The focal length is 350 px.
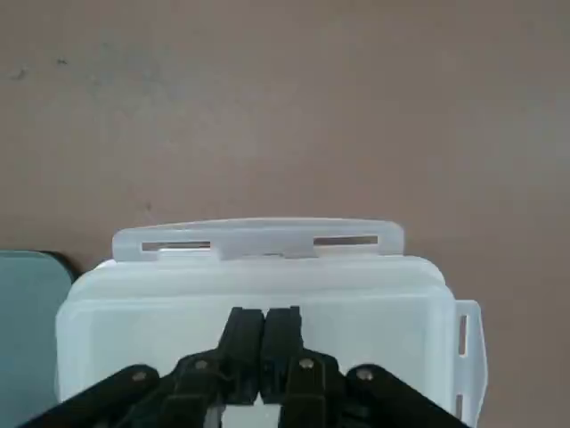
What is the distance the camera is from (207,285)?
197mm

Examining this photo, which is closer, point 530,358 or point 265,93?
point 265,93

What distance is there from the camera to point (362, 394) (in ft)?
0.305

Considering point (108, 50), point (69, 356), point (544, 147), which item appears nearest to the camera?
point (69, 356)

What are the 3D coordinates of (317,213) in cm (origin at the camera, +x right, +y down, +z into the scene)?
(2.7, -0.4, 31.1)

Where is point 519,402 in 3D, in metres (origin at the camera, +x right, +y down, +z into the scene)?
(0.234, 0.186, 0.344)

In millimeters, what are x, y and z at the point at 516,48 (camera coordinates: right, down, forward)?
(208, -154, 311)

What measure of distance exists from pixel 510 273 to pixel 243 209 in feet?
0.864

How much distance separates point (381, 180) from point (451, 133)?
0.255 ft

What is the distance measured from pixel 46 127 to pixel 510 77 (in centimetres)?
41.2

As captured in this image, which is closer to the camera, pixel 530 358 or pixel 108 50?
pixel 108 50

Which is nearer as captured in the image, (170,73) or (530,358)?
(170,73)

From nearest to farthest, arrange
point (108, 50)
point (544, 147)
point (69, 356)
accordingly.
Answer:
point (69, 356)
point (108, 50)
point (544, 147)

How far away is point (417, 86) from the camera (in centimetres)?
30.8

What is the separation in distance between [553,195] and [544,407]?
21.5 cm

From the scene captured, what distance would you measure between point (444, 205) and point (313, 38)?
191mm

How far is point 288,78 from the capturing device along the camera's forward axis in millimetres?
299

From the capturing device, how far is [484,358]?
332 millimetres

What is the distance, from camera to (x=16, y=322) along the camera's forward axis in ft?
0.961

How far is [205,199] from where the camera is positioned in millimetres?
303

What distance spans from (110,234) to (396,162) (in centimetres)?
26.2

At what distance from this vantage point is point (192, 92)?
29.4 cm

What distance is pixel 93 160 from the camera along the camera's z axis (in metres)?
0.293
